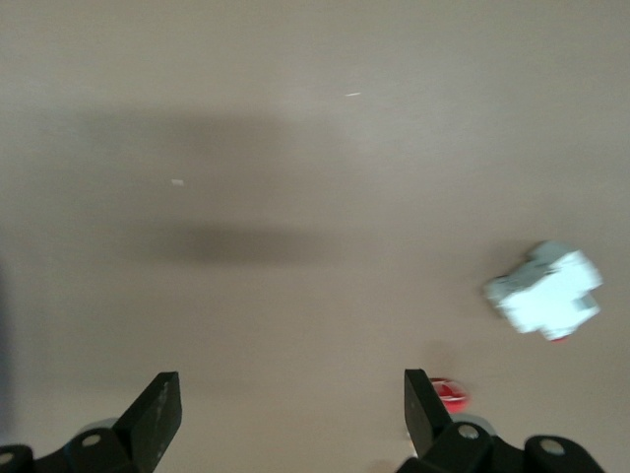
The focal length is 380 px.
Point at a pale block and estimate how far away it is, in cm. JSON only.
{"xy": [545, 290], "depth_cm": 33.1}
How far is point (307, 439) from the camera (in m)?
0.408
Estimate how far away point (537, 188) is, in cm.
34.1
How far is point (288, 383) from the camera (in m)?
0.388
